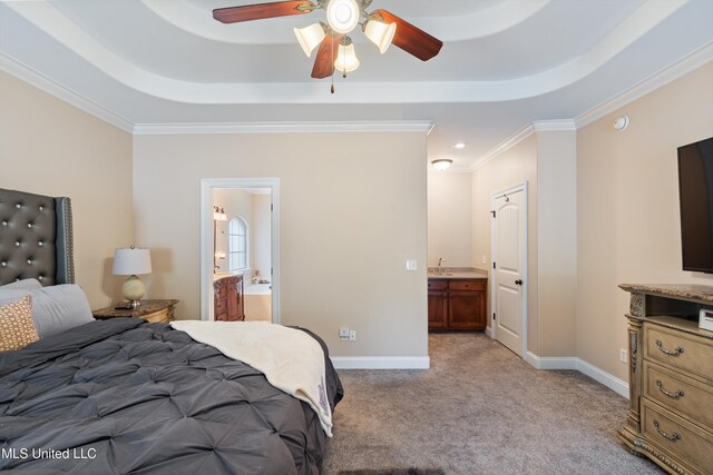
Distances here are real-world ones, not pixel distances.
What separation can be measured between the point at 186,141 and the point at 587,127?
425 centimetres

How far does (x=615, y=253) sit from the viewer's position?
2951mm

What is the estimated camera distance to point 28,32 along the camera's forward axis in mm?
2020

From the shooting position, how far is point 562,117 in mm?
3334

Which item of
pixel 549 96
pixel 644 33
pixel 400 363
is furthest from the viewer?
pixel 400 363

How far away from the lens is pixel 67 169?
2.76 meters

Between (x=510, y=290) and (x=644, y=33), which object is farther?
(x=510, y=290)

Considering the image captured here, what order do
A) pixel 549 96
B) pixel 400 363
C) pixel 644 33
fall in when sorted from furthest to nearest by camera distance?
1. pixel 400 363
2. pixel 549 96
3. pixel 644 33

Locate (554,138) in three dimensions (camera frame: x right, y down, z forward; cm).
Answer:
(213, -107, 346)

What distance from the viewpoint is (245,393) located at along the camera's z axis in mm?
1296

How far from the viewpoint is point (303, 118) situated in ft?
11.0

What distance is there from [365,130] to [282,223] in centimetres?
137

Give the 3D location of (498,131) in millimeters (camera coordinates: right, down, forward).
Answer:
(1658, -1235, 3746)

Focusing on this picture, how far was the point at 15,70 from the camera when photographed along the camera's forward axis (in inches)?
91.6

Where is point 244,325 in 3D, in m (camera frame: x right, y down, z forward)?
(-0.81, 0.63, 2.31)

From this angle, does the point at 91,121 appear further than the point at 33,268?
Yes

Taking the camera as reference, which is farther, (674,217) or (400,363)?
(400,363)

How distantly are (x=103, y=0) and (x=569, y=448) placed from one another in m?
4.19

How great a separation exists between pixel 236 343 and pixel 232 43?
2.17m

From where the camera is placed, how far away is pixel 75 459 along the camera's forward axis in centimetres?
84

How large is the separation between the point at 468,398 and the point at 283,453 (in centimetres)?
227

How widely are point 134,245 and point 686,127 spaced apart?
5.08 meters

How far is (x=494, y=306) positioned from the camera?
4.54 metres
